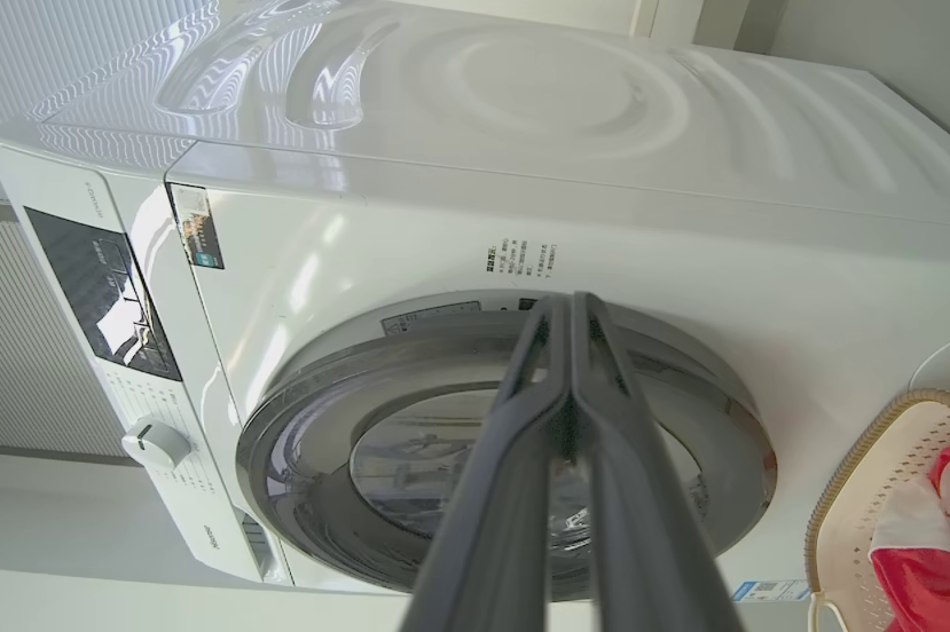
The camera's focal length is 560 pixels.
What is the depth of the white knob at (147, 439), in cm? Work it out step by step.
True size ≈ 5.3 cm
Edge pixels: (130, 428), (180, 462)
Size in pixels = sqrt((180 - 130)^2 + (462 - 428)^2) = 60 px
Distance = focal length * true size / size in pixels = 560 * 5.3 / 60 = 49.5 cm
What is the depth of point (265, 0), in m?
0.66
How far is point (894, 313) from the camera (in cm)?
44.1
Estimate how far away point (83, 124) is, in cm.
40.5
